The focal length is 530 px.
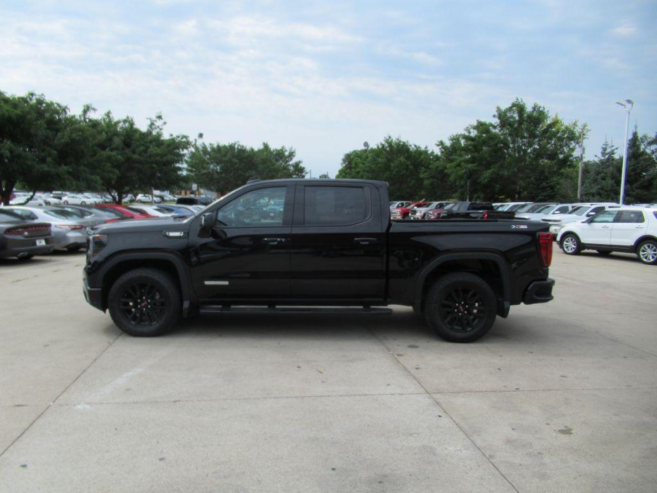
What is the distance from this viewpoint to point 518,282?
20.5 ft

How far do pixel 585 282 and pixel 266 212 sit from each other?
8.14 m

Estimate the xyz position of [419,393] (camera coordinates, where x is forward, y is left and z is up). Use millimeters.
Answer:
(4656, -811, -1300)

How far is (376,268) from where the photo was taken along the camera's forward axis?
6.20 metres

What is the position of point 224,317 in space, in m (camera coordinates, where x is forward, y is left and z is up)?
(7.47, 1.48, -1.01)

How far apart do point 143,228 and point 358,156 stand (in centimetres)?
7462

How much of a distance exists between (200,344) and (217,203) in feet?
5.47

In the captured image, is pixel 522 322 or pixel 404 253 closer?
pixel 404 253

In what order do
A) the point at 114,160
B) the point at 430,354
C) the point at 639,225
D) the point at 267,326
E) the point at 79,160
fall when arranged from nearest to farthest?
the point at 430,354, the point at 267,326, the point at 639,225, the point at 79,160, the point at 114,160

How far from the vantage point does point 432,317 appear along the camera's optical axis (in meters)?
6.24

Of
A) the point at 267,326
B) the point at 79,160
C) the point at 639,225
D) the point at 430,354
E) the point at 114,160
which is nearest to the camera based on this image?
the point at 430,354

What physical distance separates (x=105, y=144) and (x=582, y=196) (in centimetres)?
3533

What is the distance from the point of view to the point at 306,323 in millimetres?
7148

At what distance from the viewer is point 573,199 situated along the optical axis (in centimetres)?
3947

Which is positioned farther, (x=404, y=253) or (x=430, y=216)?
(x=430, y=216)

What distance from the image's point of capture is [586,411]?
4320mm

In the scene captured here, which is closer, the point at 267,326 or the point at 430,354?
the point at 430,354

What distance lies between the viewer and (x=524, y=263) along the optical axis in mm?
6230

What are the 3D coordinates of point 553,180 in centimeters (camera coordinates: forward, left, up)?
(3838, -1641, 482)

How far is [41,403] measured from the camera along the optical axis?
4.31 metres

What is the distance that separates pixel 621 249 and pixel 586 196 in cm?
2813

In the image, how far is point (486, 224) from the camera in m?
6.24

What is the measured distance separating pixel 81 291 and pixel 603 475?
887 cm
